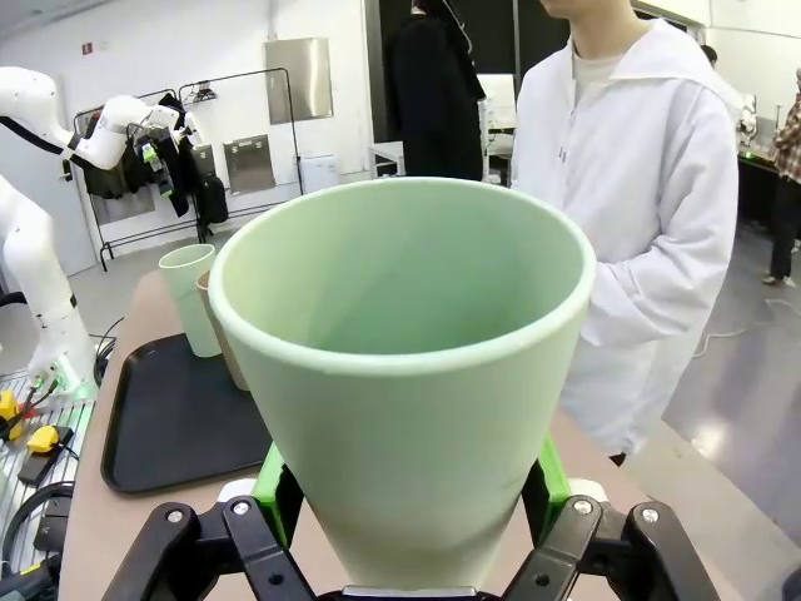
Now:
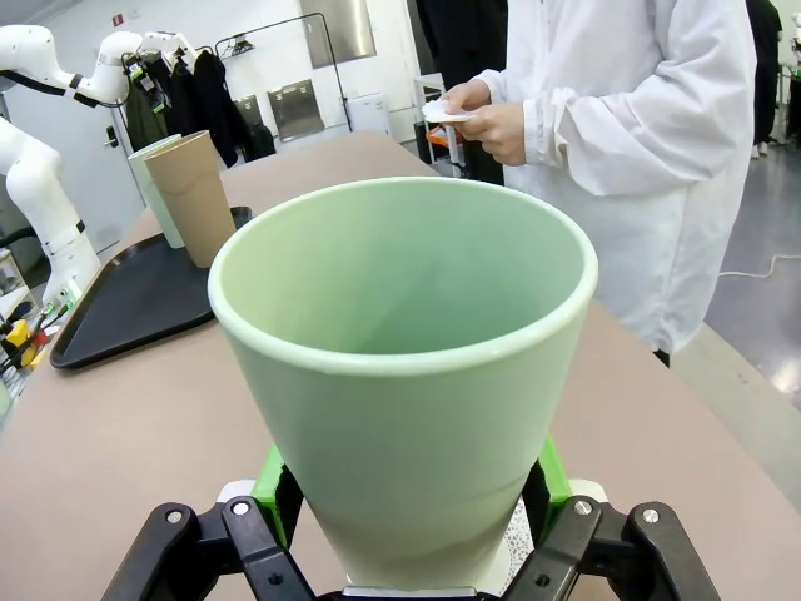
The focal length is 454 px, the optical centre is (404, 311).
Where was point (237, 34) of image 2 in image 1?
[201, 81]
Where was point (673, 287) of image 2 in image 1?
[641, 407]
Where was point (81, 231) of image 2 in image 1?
[74, 306]
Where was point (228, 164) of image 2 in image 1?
[179, 213]
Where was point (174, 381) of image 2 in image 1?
hidden
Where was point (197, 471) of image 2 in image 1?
out of view
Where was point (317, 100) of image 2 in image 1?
[271, 156]
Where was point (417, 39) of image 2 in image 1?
[374, 104]
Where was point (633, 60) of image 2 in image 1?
[638, 232]
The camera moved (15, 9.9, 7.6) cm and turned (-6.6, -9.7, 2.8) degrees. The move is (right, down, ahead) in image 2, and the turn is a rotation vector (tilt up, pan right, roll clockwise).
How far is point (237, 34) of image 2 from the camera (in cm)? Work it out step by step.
Match in image 1: (201, 81)
Lens distortion: too large to triangulate
Depth by eye ≈ 331.9 cm
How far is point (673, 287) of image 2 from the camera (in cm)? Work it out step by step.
Match in image 1: (641, 407)
Lens distortion: too large to triangulate
Depth by eye ≈ 55.4 cm
